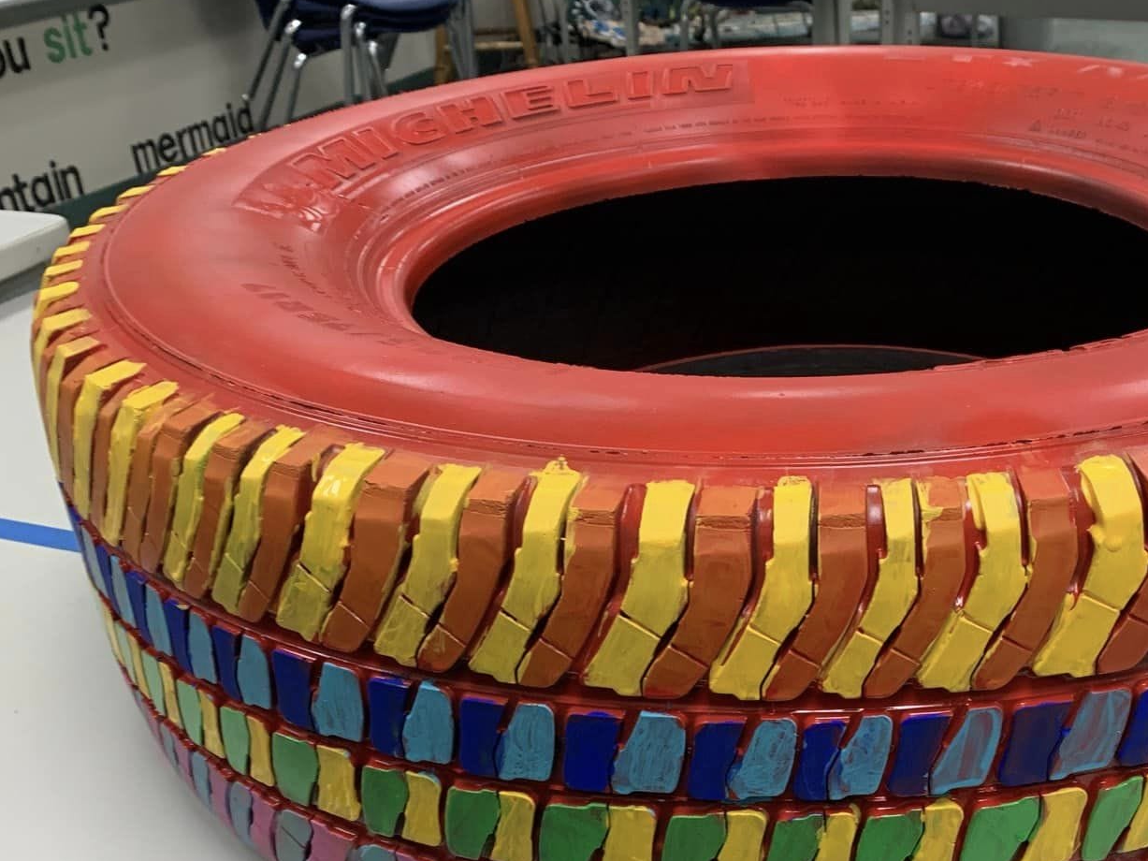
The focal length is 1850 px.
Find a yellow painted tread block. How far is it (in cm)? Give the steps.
Position in the image: (772, 598)
Endpoints: (737, 695), (810, 483)
Size in pixels = sqrt((810 - 737)**2 + (695 - 483)**2) = 224 px
Actual size ~ 7.4 cm
Distance from the camera = focal length * actual size / size in pixels = 1850 * 7.4 / 224 = 61.1 cm
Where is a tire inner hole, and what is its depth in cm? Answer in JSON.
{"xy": [810, 282], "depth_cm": 115.9}
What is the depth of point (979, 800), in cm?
64.9
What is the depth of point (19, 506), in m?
1.075
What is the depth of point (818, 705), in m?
0.624
